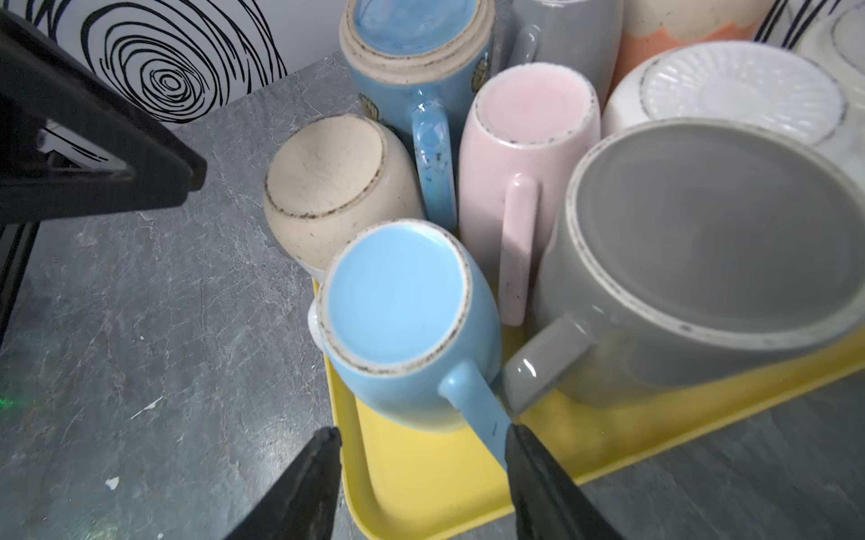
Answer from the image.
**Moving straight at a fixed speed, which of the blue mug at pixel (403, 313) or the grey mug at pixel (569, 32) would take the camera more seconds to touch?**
The grey mug.

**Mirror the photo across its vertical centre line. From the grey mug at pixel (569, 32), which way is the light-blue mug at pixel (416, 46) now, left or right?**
Right.

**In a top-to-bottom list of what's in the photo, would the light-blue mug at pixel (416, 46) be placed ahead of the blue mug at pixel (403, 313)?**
Yes.

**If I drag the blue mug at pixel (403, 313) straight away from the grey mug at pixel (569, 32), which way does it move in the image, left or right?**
Left.

